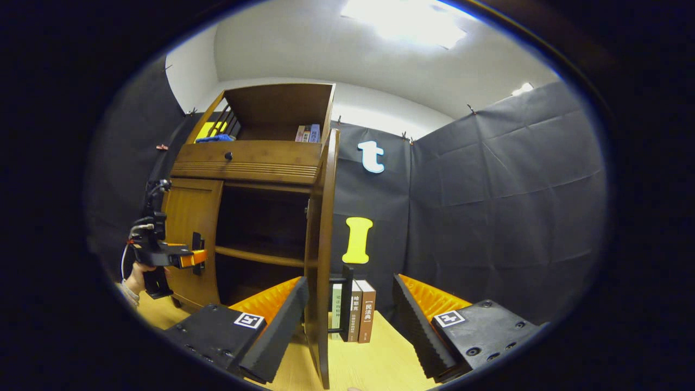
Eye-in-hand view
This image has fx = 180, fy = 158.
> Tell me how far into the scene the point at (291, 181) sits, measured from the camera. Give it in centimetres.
about 45.0 centimetres
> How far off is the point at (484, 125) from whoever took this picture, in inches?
about 28.0 inches
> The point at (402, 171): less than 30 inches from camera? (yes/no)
no
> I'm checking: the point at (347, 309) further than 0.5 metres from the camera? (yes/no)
no
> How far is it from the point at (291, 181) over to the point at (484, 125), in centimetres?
about 108.7 centimetres
